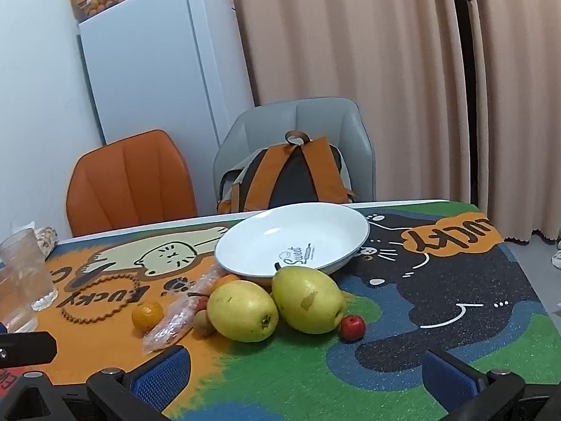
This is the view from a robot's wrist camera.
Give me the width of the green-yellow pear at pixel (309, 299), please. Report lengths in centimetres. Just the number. 7.0
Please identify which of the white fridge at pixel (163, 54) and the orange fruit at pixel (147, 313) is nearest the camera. orange fruit
